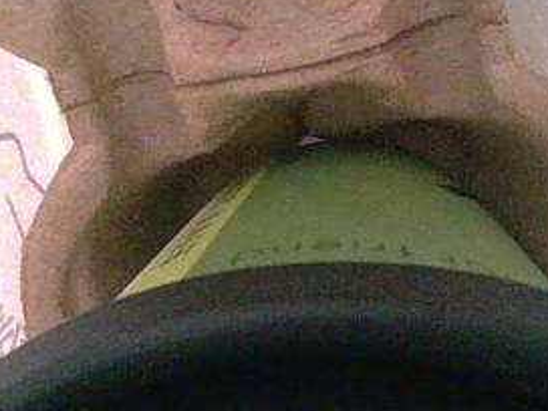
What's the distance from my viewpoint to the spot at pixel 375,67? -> 4.6 in.
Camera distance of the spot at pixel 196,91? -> 4.8 in.
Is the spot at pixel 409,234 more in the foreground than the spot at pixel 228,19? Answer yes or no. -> Yes.
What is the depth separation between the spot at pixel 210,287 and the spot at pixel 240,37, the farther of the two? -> 2.4 in.
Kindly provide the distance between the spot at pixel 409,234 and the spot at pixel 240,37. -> 2.1 in.
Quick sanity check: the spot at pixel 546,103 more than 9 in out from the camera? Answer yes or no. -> No.
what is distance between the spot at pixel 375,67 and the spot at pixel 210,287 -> 2.5 in.
